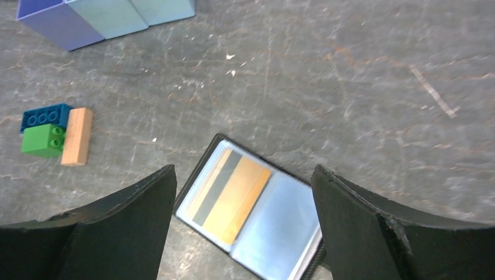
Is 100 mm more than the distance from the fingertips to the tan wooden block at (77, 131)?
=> No.
